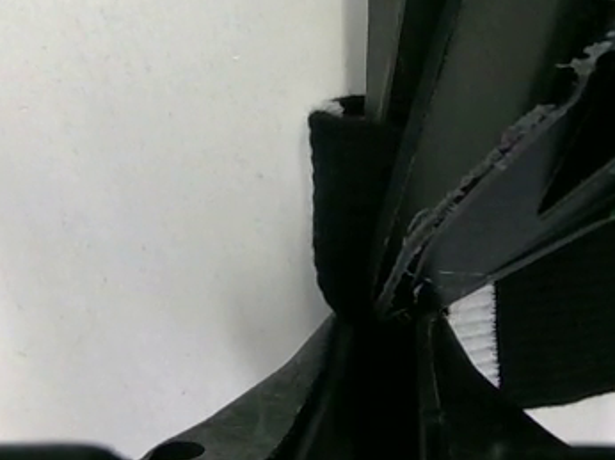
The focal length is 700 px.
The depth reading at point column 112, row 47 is 0.133 m.
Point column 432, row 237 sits 0.109 m from the camera.
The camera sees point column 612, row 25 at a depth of 0.062 m.
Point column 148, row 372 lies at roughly 0.155 m from the camera.
